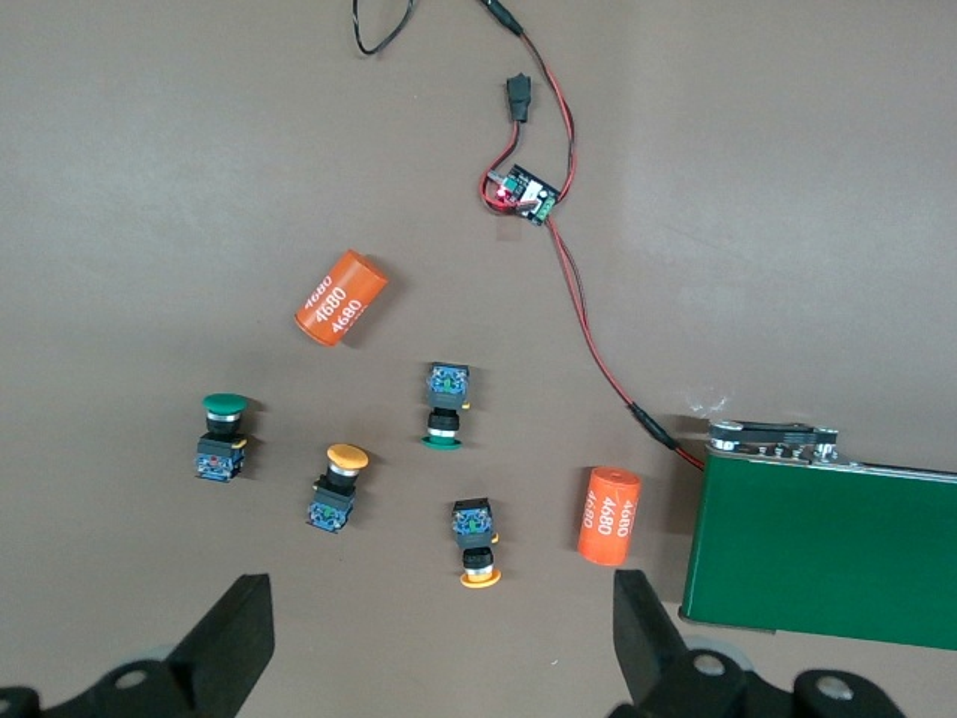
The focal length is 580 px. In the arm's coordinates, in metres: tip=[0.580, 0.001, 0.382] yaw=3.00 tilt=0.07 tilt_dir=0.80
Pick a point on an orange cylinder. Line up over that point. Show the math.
Orange cylinder: at (353, 283)
Where the gripper would land: (490, 369)
Gap right in the image ≈ -0.116 m
Gap up in the image ≈ 0.084 m
Image right, in the arm's axes = (cos(yaw), sin(yaw)) = (cos(3.00), sin(3.00)) = (-0.990, 0.141)
Image up, in the arm's axes = (-sin(yaw), cos(yaw)) = (-0.141, -0.990)
Move = gap right · image right + gap up · image up = -0.116 · (-0.990, 0.141) + 0.084 · (-0.141, -0.990) = (0.103, -0.100) m
Target = tip + move = (0.580, 0.001) + (0.103, -0.100) = (0.683, -0.099) m
Length of the move = √(0.103² + (-0.100)²) = 0.144 m
Lined up to begin with (within 0.02 m)? 0.144 ≥ 0.02, so no
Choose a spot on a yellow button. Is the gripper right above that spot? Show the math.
Yellow button: at (347, 456)
Where the gripper would land: (490, 369)
Gap right in the image ≈ -0.135 m
Gap up in the image ≈ -0.077 m
Image right, in the arm's axes = (cos(yaw), sin(yaw)) = (cos(3.00), sin(3.00)) = (-0.990, 0.141)
Image up, in the arm's axes = (-sin(yaw), cos(yaw)) = (-0.141, -0.990)
Move = gap right · image right + gap up · image up = -0.135 · (-0.990, 0.141) + (-0.077) · (-0.141, -0.990) = (0.145, 0.057) m
Target = tip + move = (0.580, 0.001) + (0.145, 0.057) = (0.725, 0.058) m
Length of the move = √(0.145² + 0.057²) = 0.156 m
Lined up (within 0.02 m)? 0.156 ≥ 0.02, so no
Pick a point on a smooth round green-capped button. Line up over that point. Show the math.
Smooth round green-capped button: at (225, 404)
Where the gripper would land: (490, 369)
Gap right in the image ≈ -0.247 m
Gap up in the image ≈ -0.025 m
Image right, in the arm's axes = (cos(yaw), sin(yaw)) = (cos(3.00), sin(3.00)) = (-0.990, 0.141)
Image up, in the arm's axes = (-sin(yaw), cos(yaw)) = (-0.141, -0.990)
Move = gap right · image right + gap up · image up = -0.247 · (-0.990, 0.141) + (-0.025) · (-0.141, -0.990) = (0.248, -0.010) m
Target = tip + move = (0.580, 0.001) + (0.248, -0.010) = (0.828, -0.009) m
Length of the move = √(0.248² + (-0.010)²) = 0.248 m
Lined up to begin with (within 0.02 m)? 0.248 ≥ 0.02, so no
